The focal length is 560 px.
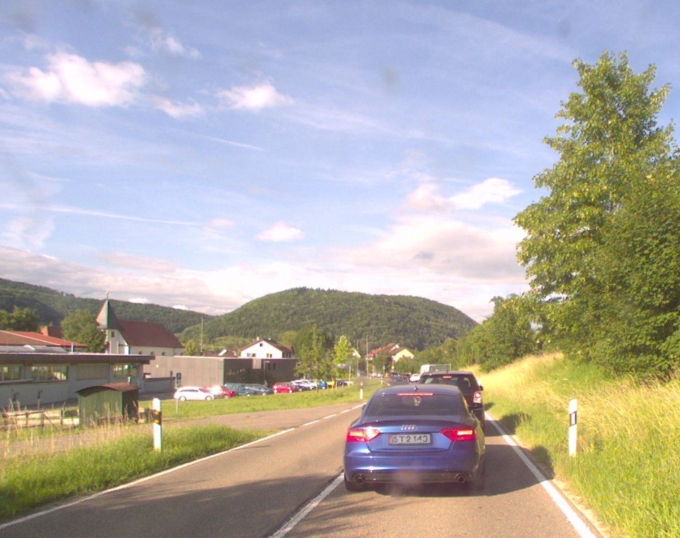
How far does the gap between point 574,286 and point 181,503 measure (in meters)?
19.0

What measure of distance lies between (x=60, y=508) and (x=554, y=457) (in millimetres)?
6900

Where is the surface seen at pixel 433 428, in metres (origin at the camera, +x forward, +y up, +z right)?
(6.37, -1.83, 1.11)

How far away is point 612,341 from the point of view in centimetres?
1878

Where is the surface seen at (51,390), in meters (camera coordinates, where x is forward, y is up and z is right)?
(61.20, -12.25, -27.50)

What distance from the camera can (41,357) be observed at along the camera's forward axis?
202 feet

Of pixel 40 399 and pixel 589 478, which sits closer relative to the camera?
pixel 589 478

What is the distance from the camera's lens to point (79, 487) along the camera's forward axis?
7917 mm

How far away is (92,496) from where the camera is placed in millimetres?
7578

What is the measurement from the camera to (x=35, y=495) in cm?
730

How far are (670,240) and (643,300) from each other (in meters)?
1.81

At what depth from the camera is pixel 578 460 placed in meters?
7.87

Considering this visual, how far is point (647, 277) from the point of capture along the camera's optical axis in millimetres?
16138

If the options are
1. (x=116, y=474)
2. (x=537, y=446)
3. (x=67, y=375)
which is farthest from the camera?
(x=67, y=375)

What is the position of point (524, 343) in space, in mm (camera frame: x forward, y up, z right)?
(54222, -7106, 18671)

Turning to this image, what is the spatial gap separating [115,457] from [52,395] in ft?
190

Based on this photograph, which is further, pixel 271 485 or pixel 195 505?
pixel 271 485

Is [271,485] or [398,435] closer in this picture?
[398,435]

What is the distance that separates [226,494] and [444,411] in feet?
9.84

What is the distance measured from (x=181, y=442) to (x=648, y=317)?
1330 cm

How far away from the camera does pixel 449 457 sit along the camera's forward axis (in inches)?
245

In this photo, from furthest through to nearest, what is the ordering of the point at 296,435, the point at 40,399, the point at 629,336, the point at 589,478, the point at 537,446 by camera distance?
1. the point at 40,399
2. the point at 629,336
3. the point at 296,435
4. the point at 537,446
5. the point at 589,478

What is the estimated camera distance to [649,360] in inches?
609
